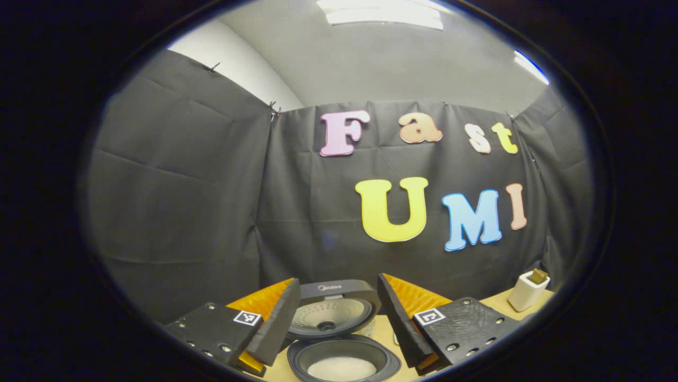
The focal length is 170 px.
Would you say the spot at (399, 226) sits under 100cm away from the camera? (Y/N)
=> Y.
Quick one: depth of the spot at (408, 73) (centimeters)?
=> ~176.2cm.
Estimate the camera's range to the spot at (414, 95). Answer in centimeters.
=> ~224.7cm.
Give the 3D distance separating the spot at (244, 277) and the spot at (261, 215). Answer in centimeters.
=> ~40.4cm.
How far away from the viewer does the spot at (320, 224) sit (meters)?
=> ~0.793m.
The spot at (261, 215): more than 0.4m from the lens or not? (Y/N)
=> Y.
